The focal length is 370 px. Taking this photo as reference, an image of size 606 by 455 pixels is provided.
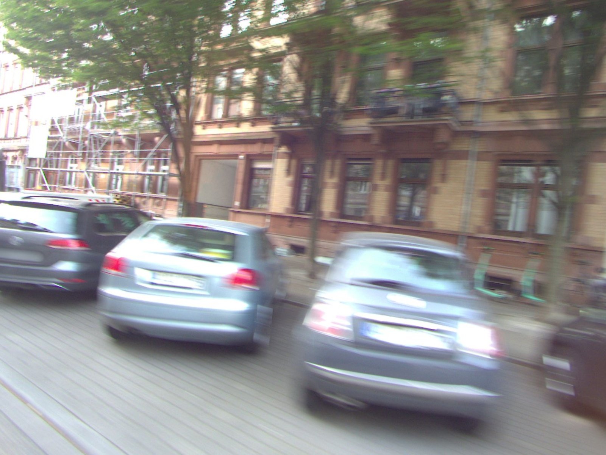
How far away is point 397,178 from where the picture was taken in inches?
475

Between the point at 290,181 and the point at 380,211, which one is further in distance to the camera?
the point at 290,181

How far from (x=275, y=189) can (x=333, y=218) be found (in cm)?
298

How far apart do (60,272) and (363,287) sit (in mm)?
4179

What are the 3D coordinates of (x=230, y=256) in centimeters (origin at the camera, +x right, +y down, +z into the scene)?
(-75, 30, 396)

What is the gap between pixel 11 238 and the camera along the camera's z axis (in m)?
5.06

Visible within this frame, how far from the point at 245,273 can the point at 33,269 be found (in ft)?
10.1

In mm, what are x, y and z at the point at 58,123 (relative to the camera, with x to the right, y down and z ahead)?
(-16986, -6935, 27222)

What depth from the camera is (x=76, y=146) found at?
77.6 ft

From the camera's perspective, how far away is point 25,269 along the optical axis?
16.5ft

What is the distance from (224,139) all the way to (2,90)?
2816cm

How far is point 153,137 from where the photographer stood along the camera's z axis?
18.9m

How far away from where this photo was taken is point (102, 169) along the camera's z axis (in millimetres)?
20582

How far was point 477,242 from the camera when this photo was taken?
1054cm

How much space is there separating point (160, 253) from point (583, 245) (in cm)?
1000

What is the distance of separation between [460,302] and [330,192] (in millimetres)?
10684

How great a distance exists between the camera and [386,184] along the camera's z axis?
12148 millimetres

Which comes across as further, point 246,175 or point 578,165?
point 246,175

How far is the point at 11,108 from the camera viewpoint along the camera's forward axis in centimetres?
3125

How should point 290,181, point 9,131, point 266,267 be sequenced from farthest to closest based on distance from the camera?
point 9,131 > point 290,181 > point 266,267

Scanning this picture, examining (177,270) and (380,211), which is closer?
(177,270)

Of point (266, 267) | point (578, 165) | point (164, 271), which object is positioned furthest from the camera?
point (578, 165)

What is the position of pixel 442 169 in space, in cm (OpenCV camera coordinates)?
(418, -167, 1107)
